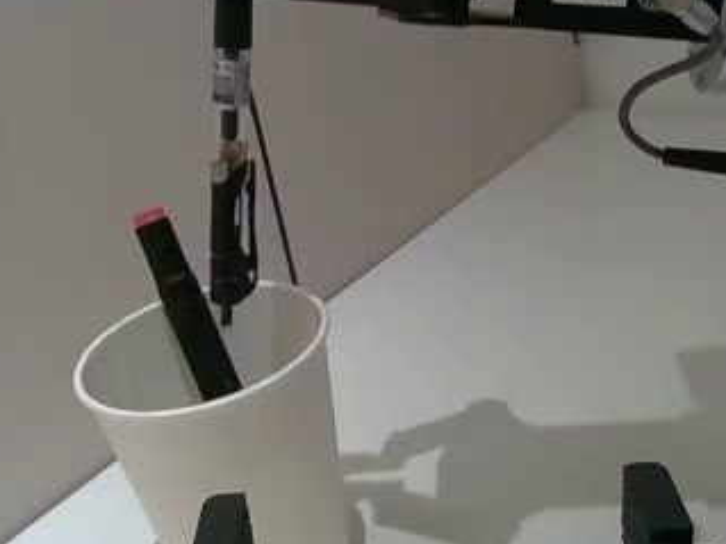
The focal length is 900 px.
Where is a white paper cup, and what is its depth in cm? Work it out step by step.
Pixel: (265, 440)
Opposite edges: (127, 475), (338, 455)
Apparent size = sqrt((338 - 127)**2 + (475 - 455)**2) = 212 px
True size ~ 7.3 cm
Depth = focal length * true size / apparent size = 900 * 7.3 / 212 = 31.0 cm
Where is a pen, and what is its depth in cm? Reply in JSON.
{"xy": [183, 303], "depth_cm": 33.0}
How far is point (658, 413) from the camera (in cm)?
42.4
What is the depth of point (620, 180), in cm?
69.5
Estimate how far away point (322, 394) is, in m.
0.31
